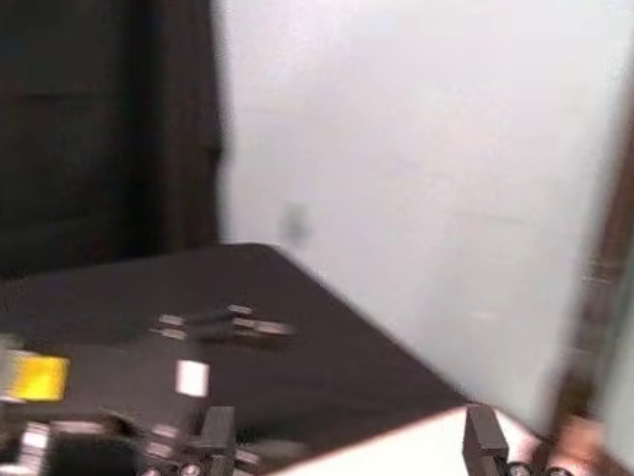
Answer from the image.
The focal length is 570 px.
| pixel (461, 404) distance from lens | 48.3cm. |
| pixel (103, 292) distance from viewpoint | 69.3cm. |
| nearest pick (pixel (249, 456), pixel (41, 188)) | Pixel (249, 456). |
